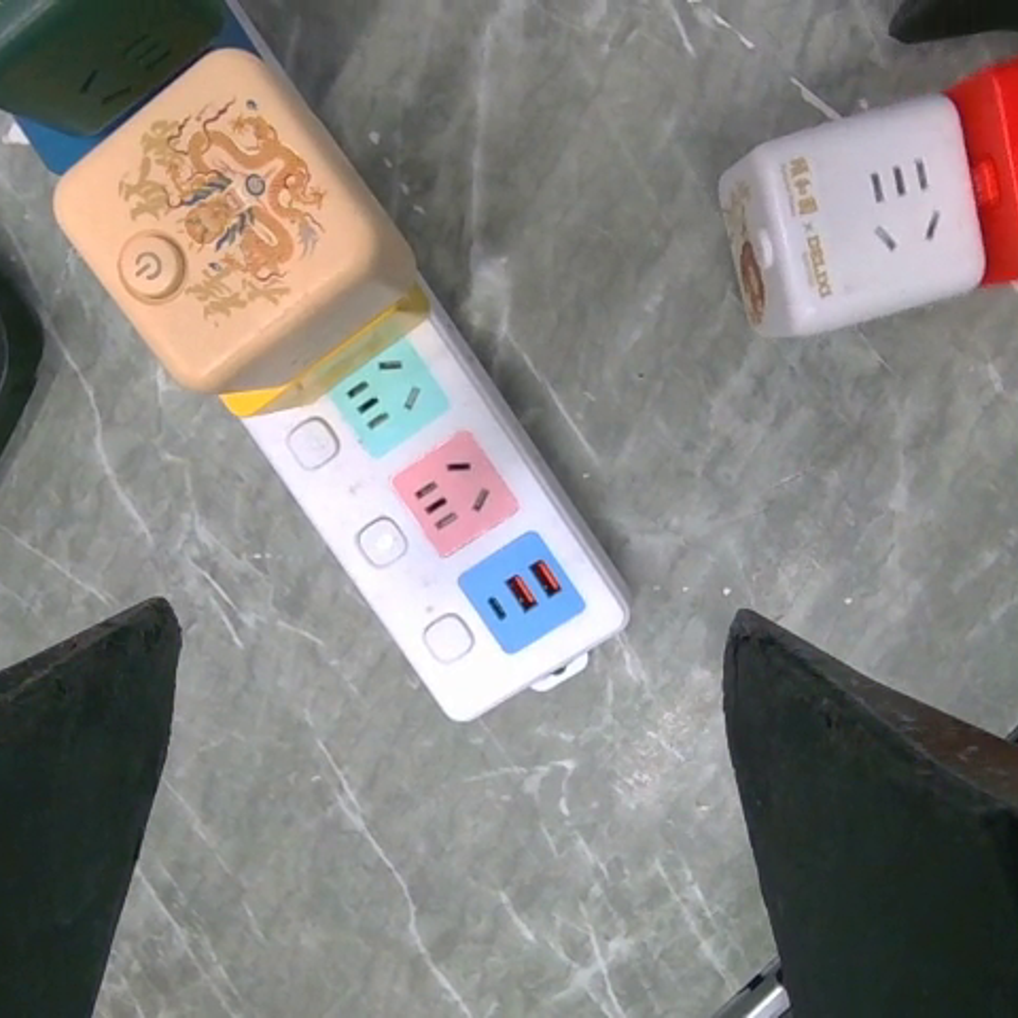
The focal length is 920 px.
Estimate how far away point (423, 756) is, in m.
0.374
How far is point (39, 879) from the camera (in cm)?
10.2
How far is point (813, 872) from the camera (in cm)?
10.6
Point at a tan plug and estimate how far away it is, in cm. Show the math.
Pixel: (223, 221)
Edges: (134, 322), (347, 162)
Size in pixels = √((347 − 134)² + (322 − 162)²) = 266 px
Physical size ≈ 5.7 cm
Depth = focal length × physical size / size in pixels = 920 × 5.7 / 266 = 19.7 cm
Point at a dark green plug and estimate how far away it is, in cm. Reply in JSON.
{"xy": [62, 62], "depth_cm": 20.6}
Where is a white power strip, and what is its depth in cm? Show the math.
Pixel: (406, 461)
Edges: (355, 581), (539, 460)
Size in pixels = √((539 − 355)² + (581 − 460)²) = 220 px
Physical size ≈ 7.9 cm
Depth = focal length × physical size / size in pixels = 920 × 7.9 / 220 = 33.0 cm
